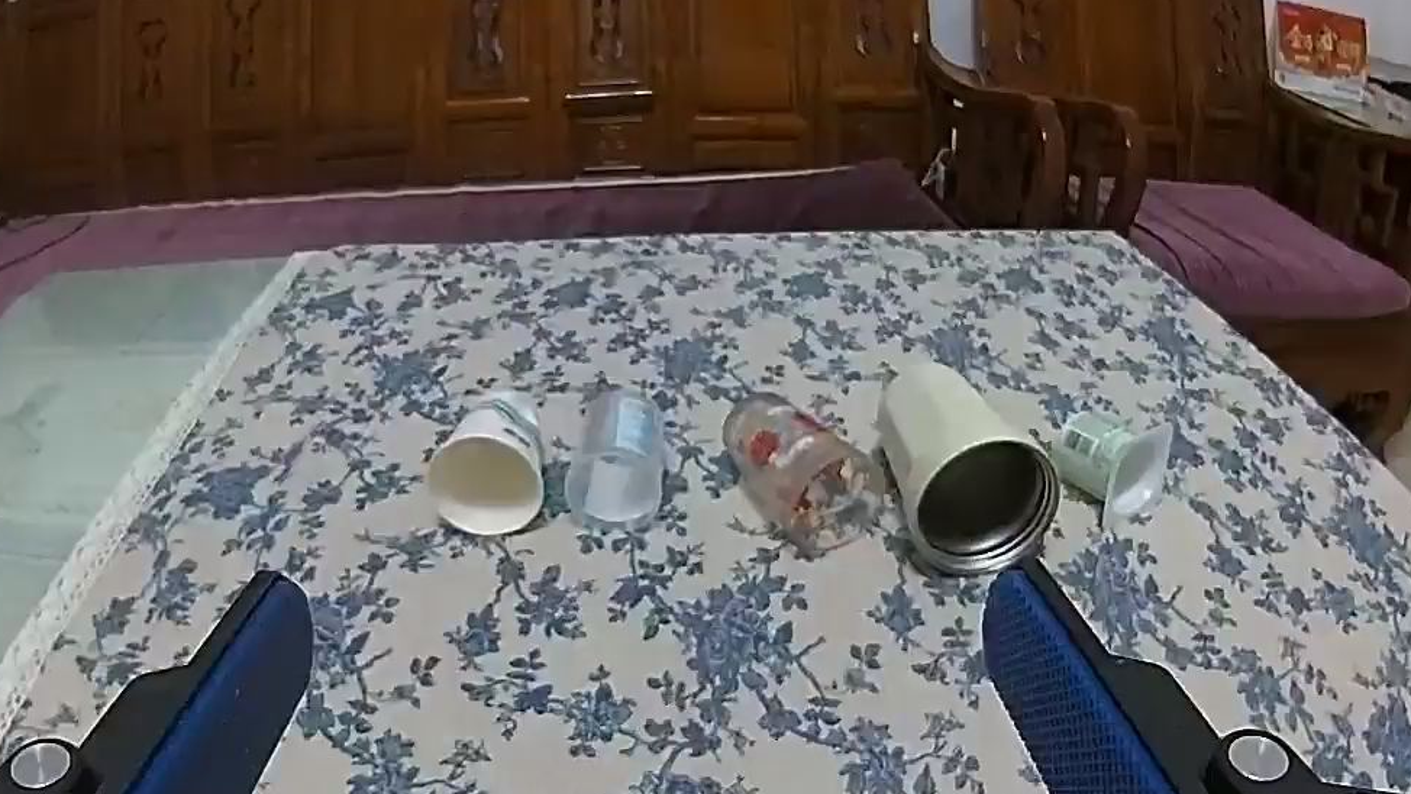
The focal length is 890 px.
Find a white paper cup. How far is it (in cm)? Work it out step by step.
Position in the image: (487, 480)
Edge pixels: (430, 465), (542, 460)
Size in pixels = sqrt((542 - 430)**2 + (465 - 460)**2) = 112 px
Real size ~ 6.9 cm
Depth = focal length * real size / size in pixels = 890 * 6.9 / 112 = 54.8 cm
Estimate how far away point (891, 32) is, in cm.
154.7
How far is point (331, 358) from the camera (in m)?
0.749
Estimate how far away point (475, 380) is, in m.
0.710
